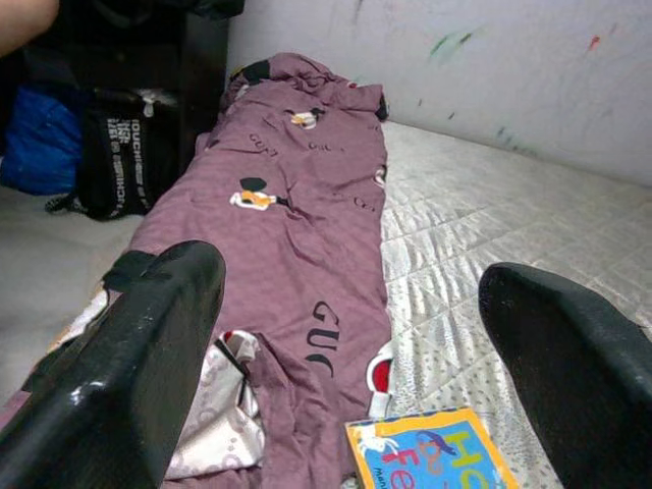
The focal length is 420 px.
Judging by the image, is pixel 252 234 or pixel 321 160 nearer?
pixel 252 234

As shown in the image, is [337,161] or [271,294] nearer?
[271,294]

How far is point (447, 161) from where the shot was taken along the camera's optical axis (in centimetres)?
126.9

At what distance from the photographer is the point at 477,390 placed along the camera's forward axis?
1.872 feet

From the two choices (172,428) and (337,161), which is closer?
(172,428)

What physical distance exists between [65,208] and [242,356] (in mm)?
1124

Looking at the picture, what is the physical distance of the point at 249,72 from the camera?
1340 mm

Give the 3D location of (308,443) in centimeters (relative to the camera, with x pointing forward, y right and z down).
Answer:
(40.0, -1.9, 19.4)

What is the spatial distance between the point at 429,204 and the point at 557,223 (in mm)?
366

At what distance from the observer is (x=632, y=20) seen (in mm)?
1272

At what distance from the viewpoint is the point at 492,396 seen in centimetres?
56.8

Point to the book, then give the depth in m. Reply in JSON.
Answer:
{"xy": [428, 452], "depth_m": 0.472}

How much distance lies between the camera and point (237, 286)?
2.007 ft

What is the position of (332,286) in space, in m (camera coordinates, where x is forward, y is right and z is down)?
(0.641, 0.007, 0.067)

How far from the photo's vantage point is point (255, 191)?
84.5 centimetres

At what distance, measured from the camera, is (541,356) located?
0.078 m

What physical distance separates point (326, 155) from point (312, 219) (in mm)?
302

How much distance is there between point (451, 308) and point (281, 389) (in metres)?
0.376
